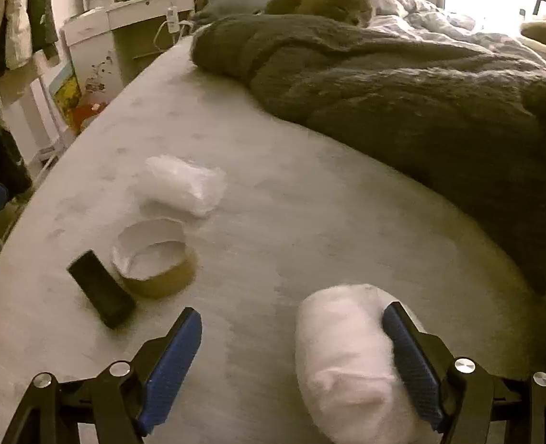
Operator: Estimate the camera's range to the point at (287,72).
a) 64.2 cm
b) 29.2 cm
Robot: b
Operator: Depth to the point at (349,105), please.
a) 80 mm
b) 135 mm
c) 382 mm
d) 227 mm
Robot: d
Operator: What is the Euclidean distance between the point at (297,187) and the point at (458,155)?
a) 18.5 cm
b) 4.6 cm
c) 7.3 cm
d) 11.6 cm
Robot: d
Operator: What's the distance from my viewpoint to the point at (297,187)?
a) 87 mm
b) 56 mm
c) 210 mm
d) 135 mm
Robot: c
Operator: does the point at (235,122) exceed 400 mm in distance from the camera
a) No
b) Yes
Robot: a
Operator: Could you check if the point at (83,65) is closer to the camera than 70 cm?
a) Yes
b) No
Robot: b
